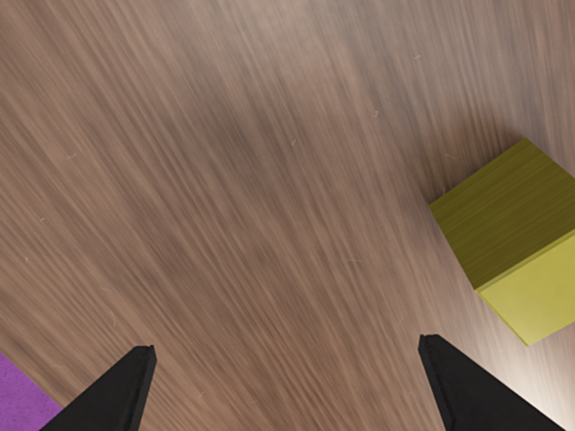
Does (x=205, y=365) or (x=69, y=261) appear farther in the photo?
(x=205, y=365)

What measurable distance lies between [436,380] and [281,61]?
12.7cm

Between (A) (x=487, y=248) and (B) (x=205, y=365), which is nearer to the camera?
(A) (x=487, y=248)

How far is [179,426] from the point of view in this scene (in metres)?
0.299

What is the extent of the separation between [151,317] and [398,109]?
0.534 ft

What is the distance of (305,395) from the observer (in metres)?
0.286

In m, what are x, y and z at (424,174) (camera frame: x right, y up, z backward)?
(0.061, 0.018, -0.210)

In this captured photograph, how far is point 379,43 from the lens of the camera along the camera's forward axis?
0.593ft

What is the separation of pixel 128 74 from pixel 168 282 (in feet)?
0.341

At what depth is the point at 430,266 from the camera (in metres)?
0.237

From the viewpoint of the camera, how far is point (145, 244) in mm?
226

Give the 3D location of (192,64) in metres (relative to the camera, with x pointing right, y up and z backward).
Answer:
(-0.037, 0.059, -0.183)

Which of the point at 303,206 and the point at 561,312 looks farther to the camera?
the point at 303,206

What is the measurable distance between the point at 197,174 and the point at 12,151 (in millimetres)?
78

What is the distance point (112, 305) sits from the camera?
0.807 ft

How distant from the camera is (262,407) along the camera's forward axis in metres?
0.291

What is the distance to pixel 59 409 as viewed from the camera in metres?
1.331
